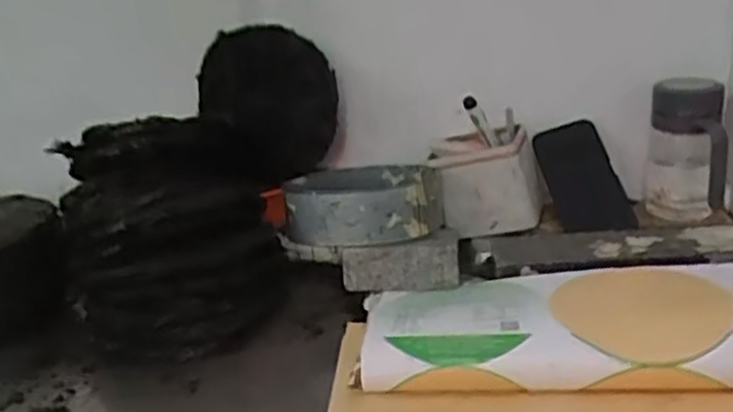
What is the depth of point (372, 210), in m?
0.844
